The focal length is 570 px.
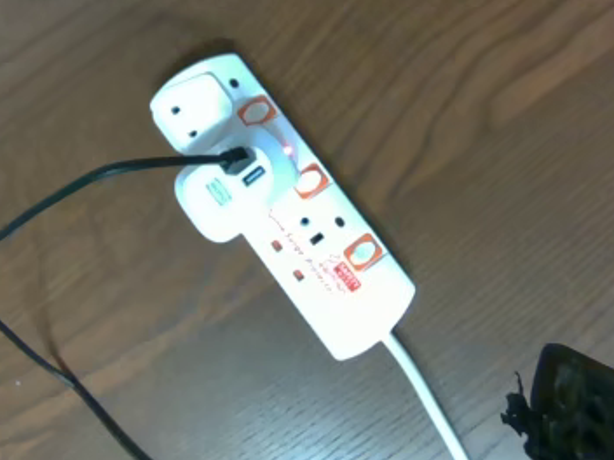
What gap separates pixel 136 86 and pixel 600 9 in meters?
0.30

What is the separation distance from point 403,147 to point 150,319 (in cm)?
20.5

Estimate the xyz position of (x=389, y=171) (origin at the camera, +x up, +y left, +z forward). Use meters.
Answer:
(0.038, -0.052, 0.375)

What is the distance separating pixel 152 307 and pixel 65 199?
0.324 feet

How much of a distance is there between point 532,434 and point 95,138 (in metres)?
0.35

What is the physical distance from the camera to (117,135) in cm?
37.8

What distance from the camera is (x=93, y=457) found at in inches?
15.21

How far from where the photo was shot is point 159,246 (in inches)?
14.97

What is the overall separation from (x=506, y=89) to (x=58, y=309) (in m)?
0.33

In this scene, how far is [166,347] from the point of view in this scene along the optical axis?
38.2 centimetres

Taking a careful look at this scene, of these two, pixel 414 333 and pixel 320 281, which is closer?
pixel 320 281

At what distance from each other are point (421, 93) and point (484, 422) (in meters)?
0.21

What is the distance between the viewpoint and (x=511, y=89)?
1.220ft

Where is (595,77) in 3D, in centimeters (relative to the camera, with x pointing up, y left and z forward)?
(9.4, -17.5, 37.0)

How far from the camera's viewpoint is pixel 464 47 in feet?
1.22

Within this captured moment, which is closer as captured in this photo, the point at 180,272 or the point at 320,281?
the point at 320,281

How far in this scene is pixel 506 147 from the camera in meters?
0.37

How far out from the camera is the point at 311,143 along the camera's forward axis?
37.6 centimetres

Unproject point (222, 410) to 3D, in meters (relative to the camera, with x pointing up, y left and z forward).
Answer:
(-0.121, 0.058, 0.382)

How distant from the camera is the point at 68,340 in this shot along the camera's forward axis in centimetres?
38.4

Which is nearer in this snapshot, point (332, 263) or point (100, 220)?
point (332, 263)
